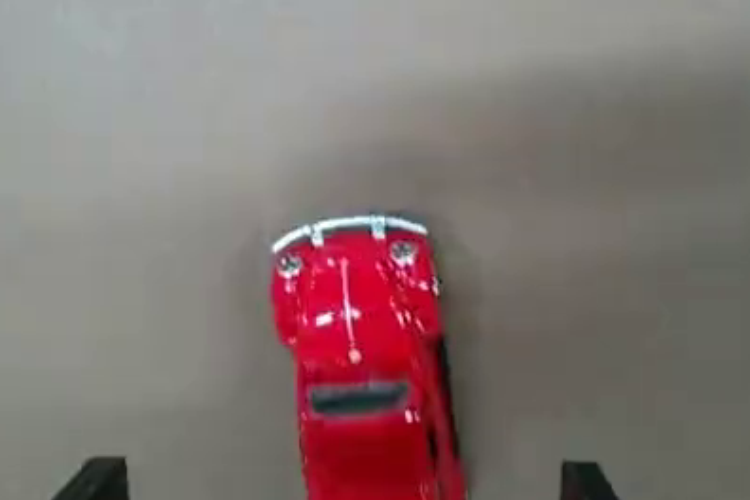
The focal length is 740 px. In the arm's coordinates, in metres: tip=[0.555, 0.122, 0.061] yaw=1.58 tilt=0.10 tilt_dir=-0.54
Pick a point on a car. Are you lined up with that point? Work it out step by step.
Car: at (360, 406)
Going straight down, the gripper lands at: (363, 409)
Gap right in the picture ~ -0.001 m
Gap up in the picture ~ 0.000 m
Picture right, in the arm's axes = (cos(yaw), sin(yaw)) = (cos(1.58), sin(1.58)) = (-0.009, 1.000)
Picture up, in the arm's axes = (-sin(yaw), cos(yaw)) = (-1.000, -0.009)
Move = gap right * picture right + gap up * picture up = -0.001 * (-0.009, 1.000) + 0.000 * (-1.000, -0.009) = (0.000, -0.001) m
Target = tip + move = (0.555, 0.122) + (0.000, -0.001) = (0.555, 0.121) m
Length of the move = sqrt(0.000**2 + (-0.001)**2) = 0.001 m
Lined up (within 0.02 m)? 0.001 < 0.02, so yes
